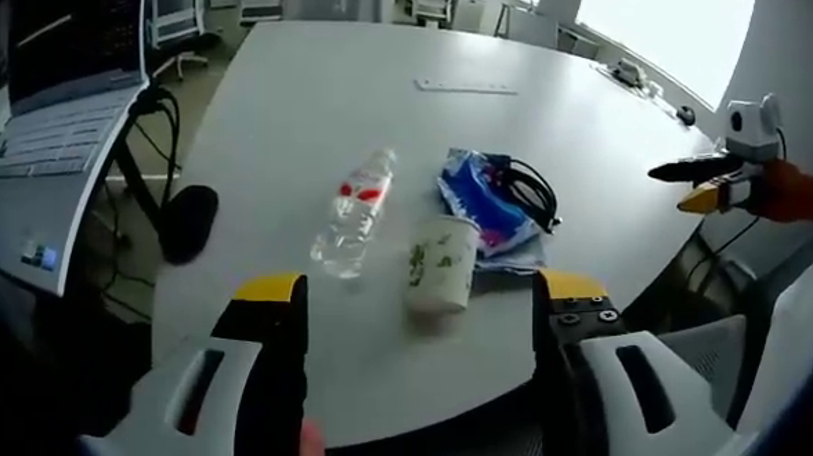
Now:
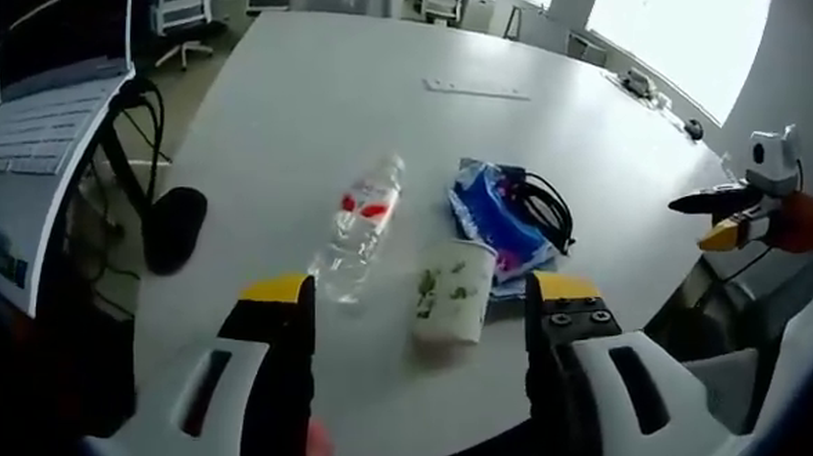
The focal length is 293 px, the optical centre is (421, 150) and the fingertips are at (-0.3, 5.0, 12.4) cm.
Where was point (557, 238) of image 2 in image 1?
[542, 217]
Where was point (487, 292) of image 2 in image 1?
[472, 262]
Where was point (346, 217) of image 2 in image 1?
[344, 202]
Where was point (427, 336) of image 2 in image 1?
[421, 307]
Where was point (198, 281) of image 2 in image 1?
[212, 269]
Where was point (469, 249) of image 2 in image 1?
[454, 224]
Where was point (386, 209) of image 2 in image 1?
[380, 193]
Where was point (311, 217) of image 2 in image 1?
[313, 205]
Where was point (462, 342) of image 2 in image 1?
[451, 308]
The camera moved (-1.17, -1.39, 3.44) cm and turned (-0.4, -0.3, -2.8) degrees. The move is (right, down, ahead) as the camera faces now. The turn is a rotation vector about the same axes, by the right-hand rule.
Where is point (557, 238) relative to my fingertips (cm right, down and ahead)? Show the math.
Same point in image 1: (542, 217)
Lens distortion: too large to triangulate
Depth by eye ≈ 31.8 cm
Right of the camera ≈ 16.6 cm
Down from the camera ≈ 10.8 cm
From the fingertips = (right, down, depth) - fingertips = (16.6, 10.8, 31.8) - (-0.3, 5.0, 12.4) = (16.9, 5.8, 19.4) cm
Between the fingers? no
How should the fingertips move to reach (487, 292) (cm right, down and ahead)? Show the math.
Same point in image 1: (472, 262)
Lens distortion: too large to triangulate
Depth by eye ≈ 21.1 cm
Right of the camera ≈ 5.3 cm
Down from the camera ≈ 11.4 cm
From the fingertips = (right, down, depth) - fingertips = (5.3, 11.4, 21.1) - (-0.3, 5.0, 12.4) = (5.6, 6.4, 8.7) cm
Between the fingers? no
